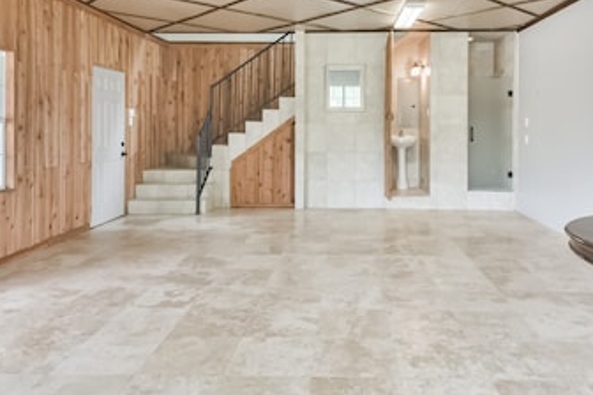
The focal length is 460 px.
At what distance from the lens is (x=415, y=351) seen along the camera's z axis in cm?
279

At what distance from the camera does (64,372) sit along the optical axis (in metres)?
2.72

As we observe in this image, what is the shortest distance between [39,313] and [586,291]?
13.4ft

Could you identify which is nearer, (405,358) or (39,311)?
(405,358)

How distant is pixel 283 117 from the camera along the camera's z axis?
728cm

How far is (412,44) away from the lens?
7792 millimetres

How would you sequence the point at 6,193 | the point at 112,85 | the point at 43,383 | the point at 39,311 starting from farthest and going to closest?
1. the point at 112,85
2. the point at 6,193
3. the point at 39,311
4. the point at 43,383

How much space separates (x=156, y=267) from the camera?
4.52 m

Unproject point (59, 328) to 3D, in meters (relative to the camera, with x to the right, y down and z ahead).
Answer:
(-1.51, 0.81, 3.26)

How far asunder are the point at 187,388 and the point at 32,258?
3.08m

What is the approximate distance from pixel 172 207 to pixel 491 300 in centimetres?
482

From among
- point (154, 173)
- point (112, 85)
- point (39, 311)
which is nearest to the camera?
point (39, 311)

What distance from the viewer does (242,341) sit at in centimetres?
299

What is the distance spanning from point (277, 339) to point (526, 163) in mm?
4990

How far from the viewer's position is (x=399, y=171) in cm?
769

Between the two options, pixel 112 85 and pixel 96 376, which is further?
pixel 112 85

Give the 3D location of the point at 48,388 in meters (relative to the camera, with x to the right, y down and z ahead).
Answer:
(-1.22, 0.92, 2.57)

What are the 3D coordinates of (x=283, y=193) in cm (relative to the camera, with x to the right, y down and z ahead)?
(-17, -12, 752)

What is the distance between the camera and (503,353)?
2.73 m

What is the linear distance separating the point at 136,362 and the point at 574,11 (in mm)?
5363

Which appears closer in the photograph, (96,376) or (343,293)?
(96,376)

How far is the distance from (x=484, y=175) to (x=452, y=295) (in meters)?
4.62

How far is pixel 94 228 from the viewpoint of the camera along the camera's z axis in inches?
239
